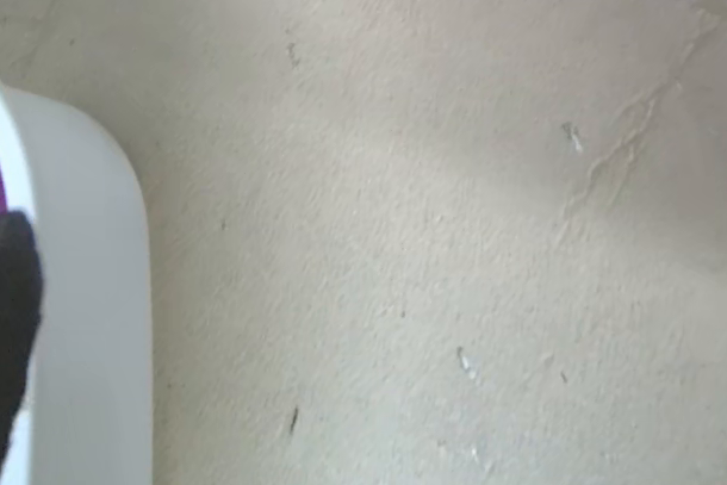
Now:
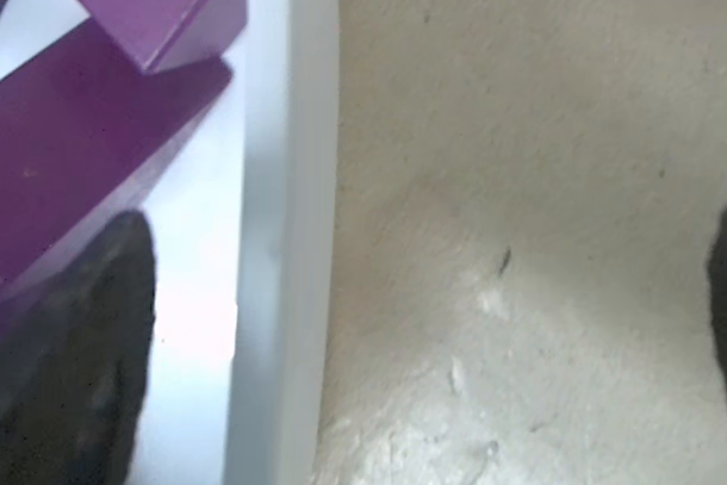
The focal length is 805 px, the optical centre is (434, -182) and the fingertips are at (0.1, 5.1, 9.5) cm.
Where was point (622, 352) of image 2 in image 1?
[388, 476]
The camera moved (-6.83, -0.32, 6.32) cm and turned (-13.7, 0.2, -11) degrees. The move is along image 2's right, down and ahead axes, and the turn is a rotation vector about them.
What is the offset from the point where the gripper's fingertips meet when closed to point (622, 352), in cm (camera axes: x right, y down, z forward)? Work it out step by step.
In image 1: (388, 476)
Lens distortion: small
Corrected for the turn = (388, 476) rotated by (13.7, -0.2, 11) degrees = (301, 187)
Shift in x = 301 − 622 = -321 px
Pixels from centre = 301 − 434 = -133 px
Depth = (focal length × move right − pixels from centre × move ahead) / shift = (805 × (-6.83) − (-133) × 6.32) / (-321) = (-5498.15 − (-840.56)) / (-321) = -4657.59 / (-321) = 14.5 cm
Right of the camera ≈ 3.4 cm
Down from the camera ≈ 9.0 cm
From the fingertips = (right, down, depth) − fingertips = (3.4, 9.0, 14.5) − (0.1, 5.1, 9.5) = (3.3, 3.9, 5.0) cm
Between the fingers? no
